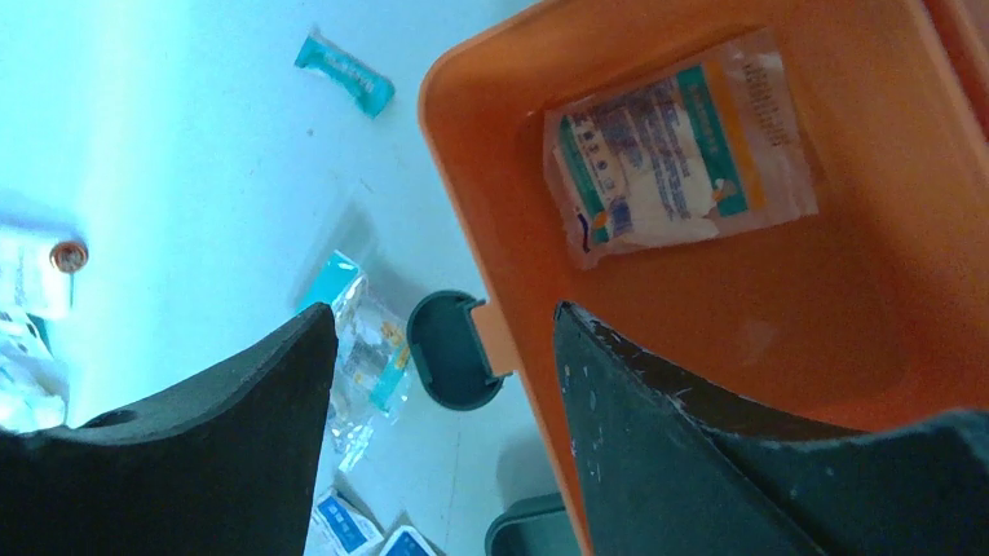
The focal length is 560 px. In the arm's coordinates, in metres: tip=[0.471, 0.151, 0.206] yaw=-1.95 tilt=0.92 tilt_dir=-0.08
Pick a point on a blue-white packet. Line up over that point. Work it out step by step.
Blue-white packet: at (321, 57)
Where the gripper would land: (515, 287)
Error right in the picture ~ -0.157 m
Error up in the picture ~ 0.139 m
Picture right, in the arm's axes = (cos(yaw), sin(yaw)) = (cos(-1.95), sin(-1.95)) = (-0.370, -0.929)
Picture up, in the arm's axes = (-sin(yaw), cos(yaw)) = (0.929, -0.370)
Move = error right * picture right + error up * picture up = -0.157 * (-0.370, -0.929) + 0.139 * (0.929, -0.370) = (0.187, 0.094) m
Goal = tip + move = (0.471, 0.151) + (0.187, 0.094) = (0.658, 0.245) m
Distance to move = sqrt(0.187**2 + 0.094**2) = 0.209 m
Lined up before the move (within 0.02 m)? 0.209 >= 0.02, so no
